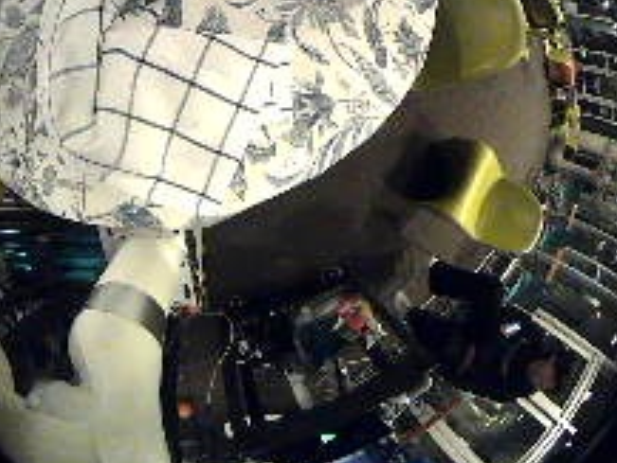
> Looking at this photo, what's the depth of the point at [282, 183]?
approximately 26.6 cm
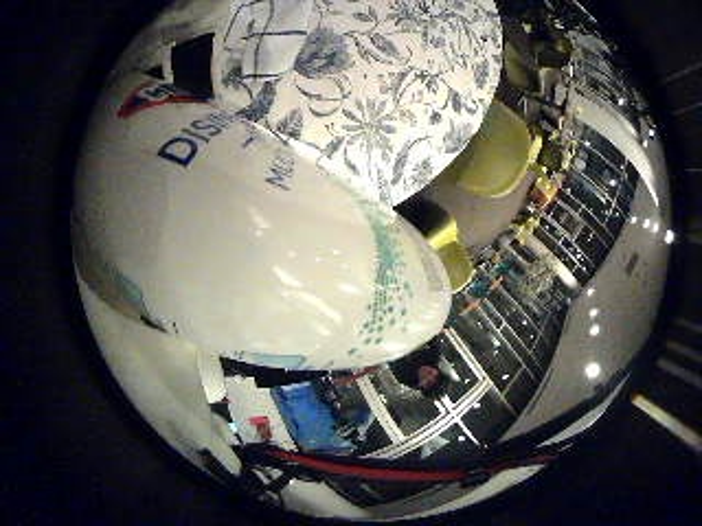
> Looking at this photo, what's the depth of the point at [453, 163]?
approximately 69.7 cm
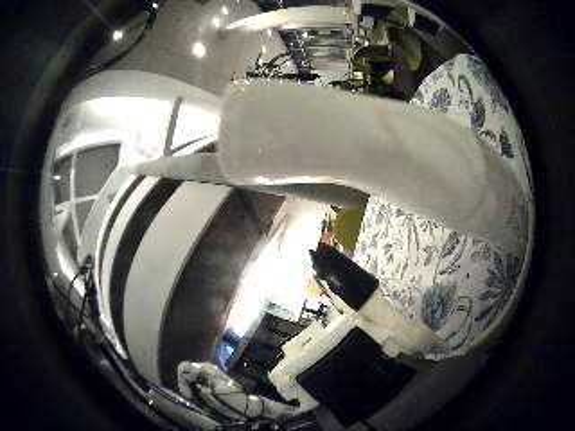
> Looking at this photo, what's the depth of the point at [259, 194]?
approximately 273.4 cm
